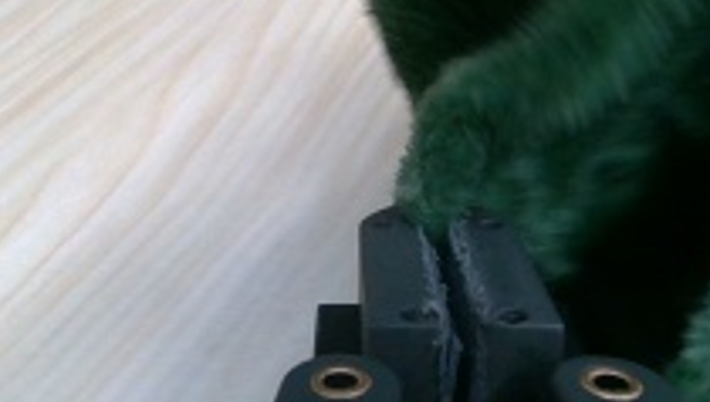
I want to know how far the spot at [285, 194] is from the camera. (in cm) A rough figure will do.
24 centimetres

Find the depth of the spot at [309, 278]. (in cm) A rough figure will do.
22 centimetres

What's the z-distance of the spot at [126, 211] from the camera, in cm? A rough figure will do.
23 centimetres

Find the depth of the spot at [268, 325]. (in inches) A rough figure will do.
8 inches

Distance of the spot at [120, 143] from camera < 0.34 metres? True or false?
True

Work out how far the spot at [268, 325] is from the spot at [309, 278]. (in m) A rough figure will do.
0.02 metres

